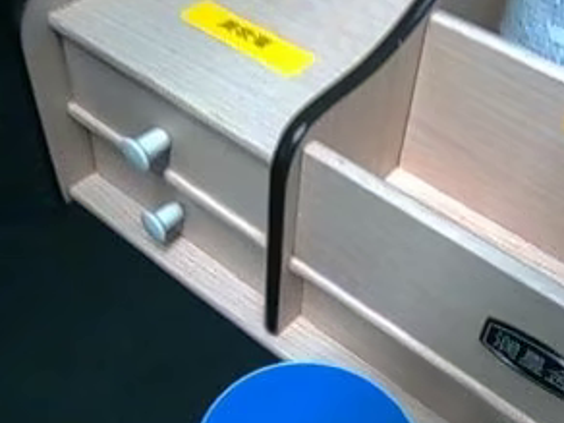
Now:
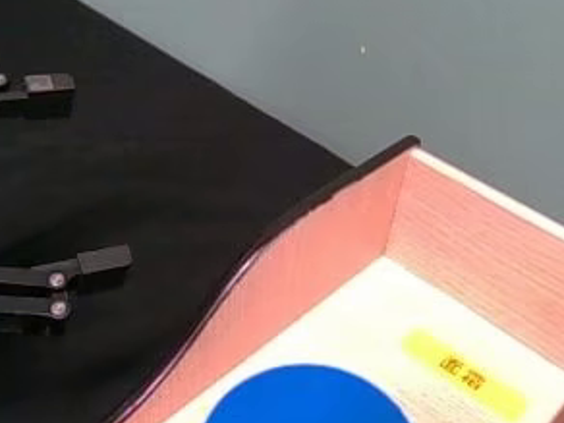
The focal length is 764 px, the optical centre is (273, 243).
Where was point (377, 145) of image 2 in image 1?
out of view
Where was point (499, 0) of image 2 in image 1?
out of view
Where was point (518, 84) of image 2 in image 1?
out of view
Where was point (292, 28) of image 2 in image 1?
out of view
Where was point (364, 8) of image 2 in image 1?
out of view
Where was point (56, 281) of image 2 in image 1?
out of view
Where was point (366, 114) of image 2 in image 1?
out of view
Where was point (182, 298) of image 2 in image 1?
out of view
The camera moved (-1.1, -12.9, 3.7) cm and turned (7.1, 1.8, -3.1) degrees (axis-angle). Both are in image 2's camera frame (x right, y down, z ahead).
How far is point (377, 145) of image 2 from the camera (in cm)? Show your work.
Match in image 1: out of view, so can't triangulate
Estimated depth ≈ 50.2 cm
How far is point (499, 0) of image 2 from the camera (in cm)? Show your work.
Match in image 1: out of view, so can't triangulate
Estimated depth ≈ 39.7 cm
